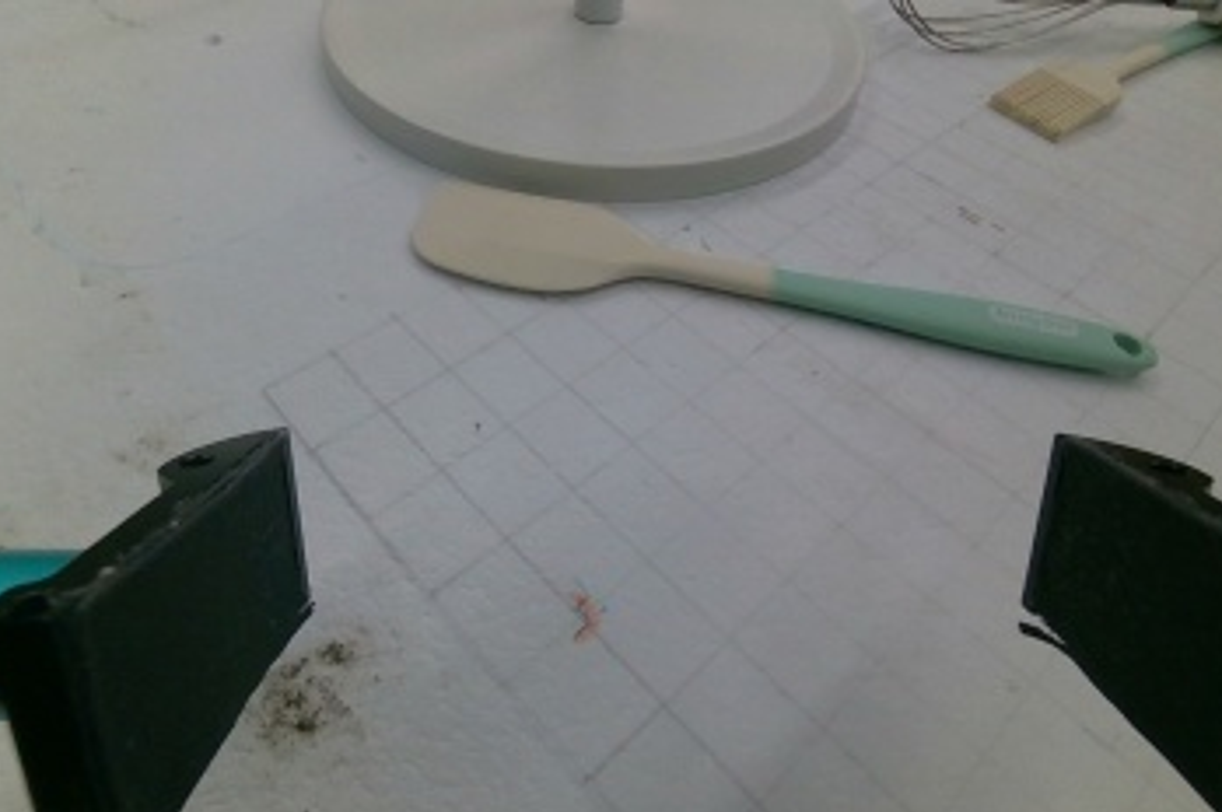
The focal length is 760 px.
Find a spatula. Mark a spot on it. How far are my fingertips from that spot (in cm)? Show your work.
Where the fingertips would meet: pixel (654, 468), depth ≈ 11.4 cm
Spatula: pixel (754, 278), depth ≈ 21.3 cm
Ahead = object depth - fingertip depth = 21.3 - 11.4 = 9.9 cm
Right of the fingertips ≈ 3.7 cm
Down from the fingertips ≈ -4.7 cm
Straight-line distance = √(ahead² + right² + down²) = √(9.9² + 3.7² + (-4.7)²) = 11.6 cm
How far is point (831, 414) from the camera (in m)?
0.192
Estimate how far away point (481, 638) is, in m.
0.151
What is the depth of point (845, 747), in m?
0.142
